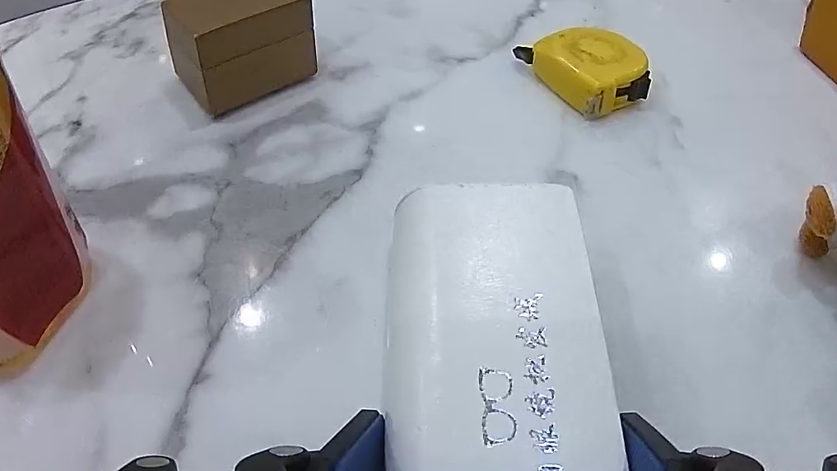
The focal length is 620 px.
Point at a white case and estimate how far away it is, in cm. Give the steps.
Pixel: (498, 322)
Endpoints: (383, 389), (614, 389)
Span in pixels = 614 − 383 = 231 px
Real span ≈ 5.3 cm
Distance from the camera = focal length × real span / span in pixels = 620 × 5.3 / 231 = 14.2 cm
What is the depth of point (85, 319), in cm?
17.7
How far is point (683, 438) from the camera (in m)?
0.172
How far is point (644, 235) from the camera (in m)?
0.226
